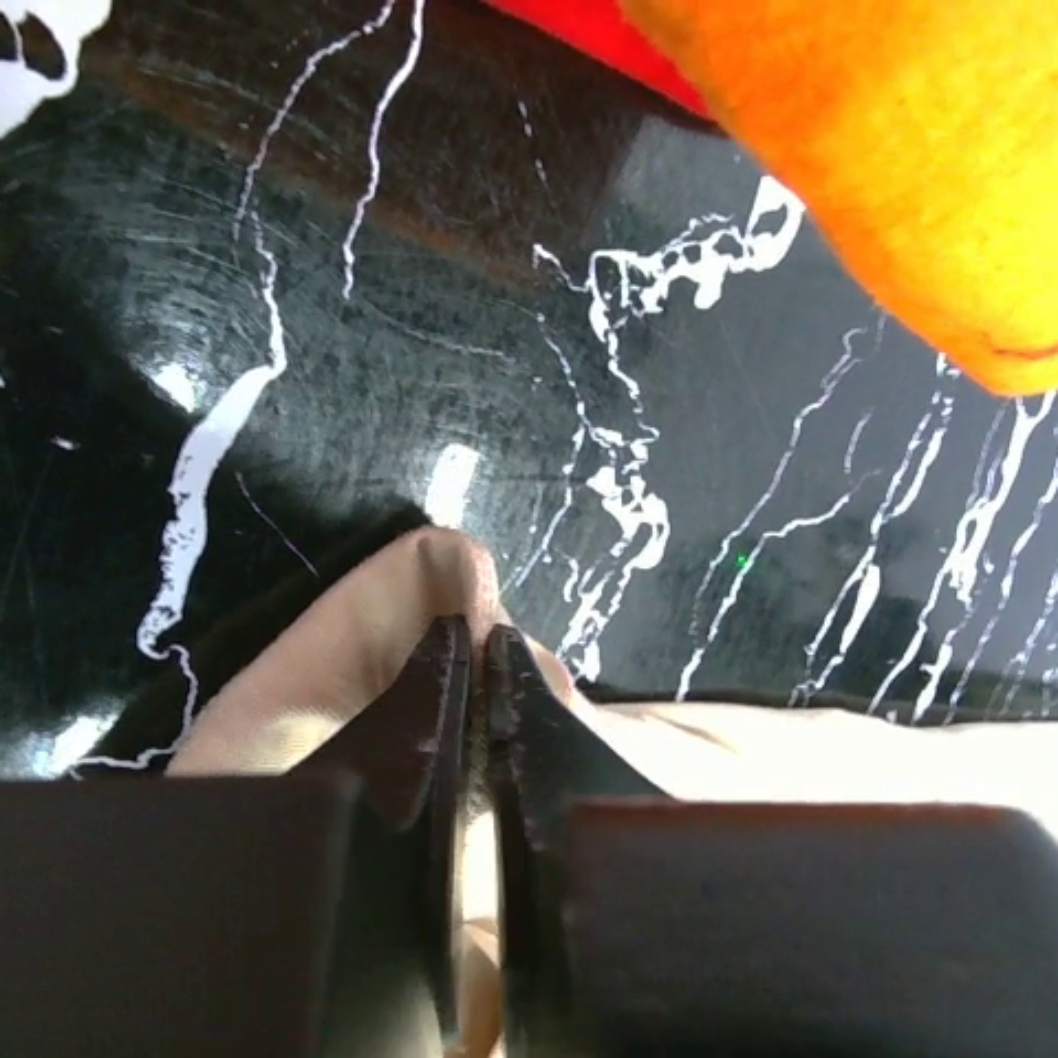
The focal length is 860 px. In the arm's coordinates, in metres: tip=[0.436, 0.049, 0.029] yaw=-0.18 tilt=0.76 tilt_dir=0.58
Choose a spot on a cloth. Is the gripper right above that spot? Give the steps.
Cloth: pixel (344, 651)
Where the gripper would land: (433, 613)
Gap right in the image: about -0.022 m
Gap up in the image: about 0.002 m
Image right, in the arm's axes = (cos(yaw), sin(yaw)) = (cos(-0.18), sin(-0.18)) = (0.984, -0.179)
Image up, in the arm's axes = (-sin(yaw), cos(yaw)) = (0.179, 0.984)
Move = gap right * image right + gap up * image up = -0.022 * (0.984, -0.179) + 0.002 * (0.179, 0.984) = (-0.021, 0.006) m
Target = tip + move = (0.436, 0.049) + (-0.021, 0.006) = (0.415, 0.055) m
Length of the move = sqrt((-0.021)^2 + 0.006^2) = 0.022 m
Lined up (within 0.02 m)? 0.022 >= 0.02, so no
